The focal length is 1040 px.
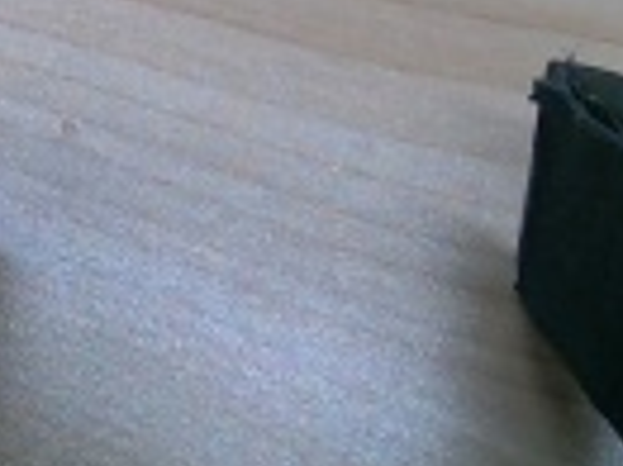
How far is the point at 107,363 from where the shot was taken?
10.5 centimetres

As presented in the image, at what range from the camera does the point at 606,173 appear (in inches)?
3.49

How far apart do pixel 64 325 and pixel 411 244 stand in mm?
38

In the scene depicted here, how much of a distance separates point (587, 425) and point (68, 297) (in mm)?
53

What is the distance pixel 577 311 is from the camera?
0.094m

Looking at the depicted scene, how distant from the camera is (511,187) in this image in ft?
0.398

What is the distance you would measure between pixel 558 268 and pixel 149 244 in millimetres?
42

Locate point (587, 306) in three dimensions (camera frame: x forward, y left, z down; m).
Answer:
(0.092, -0.023, 0.006)

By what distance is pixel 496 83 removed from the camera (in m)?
0.128

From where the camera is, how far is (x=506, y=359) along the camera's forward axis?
0.365ft

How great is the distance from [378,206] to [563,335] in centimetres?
2.5

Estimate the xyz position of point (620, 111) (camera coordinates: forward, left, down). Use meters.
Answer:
(0.090, -0.025, -0.010)

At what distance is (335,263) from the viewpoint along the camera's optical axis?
0.114m

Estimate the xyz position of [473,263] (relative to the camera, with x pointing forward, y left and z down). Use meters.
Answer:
(0.116, -0.017, 0.003)

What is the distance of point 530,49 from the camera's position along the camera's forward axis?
0.431ft

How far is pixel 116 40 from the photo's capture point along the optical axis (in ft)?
0.406
